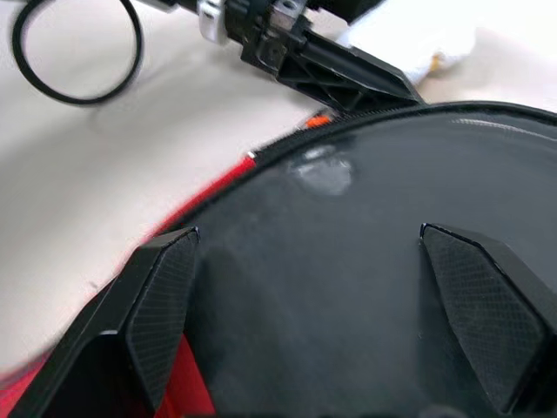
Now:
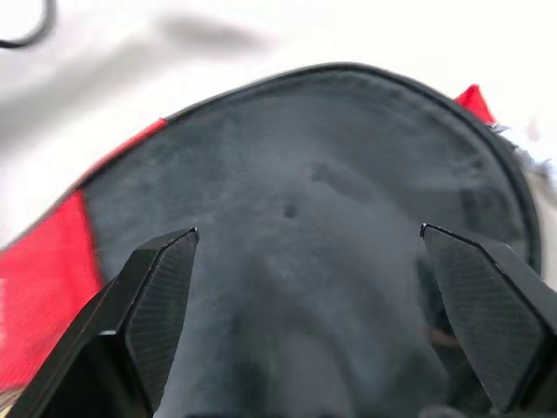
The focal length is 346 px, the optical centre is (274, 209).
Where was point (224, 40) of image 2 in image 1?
hidden
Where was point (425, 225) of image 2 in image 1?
on the gripper
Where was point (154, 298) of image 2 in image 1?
on the gripper
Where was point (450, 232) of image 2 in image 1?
on the gripper
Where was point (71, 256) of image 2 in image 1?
hidden
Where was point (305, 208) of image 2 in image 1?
hidden
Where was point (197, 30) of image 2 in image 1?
hidden
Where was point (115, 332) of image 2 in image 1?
on the gripper
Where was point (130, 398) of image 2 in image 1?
on the gripper
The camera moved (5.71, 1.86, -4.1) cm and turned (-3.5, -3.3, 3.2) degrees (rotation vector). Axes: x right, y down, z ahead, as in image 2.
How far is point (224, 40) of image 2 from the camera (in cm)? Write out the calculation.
Same point in image 1: hidden, so can't triangulate
Depth by eye: about 25.8 cm
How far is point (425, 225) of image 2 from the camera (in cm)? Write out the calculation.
Same point in image 1: it moves with the camera, so can't triangulate
Depth by eye: about 10.5 cm
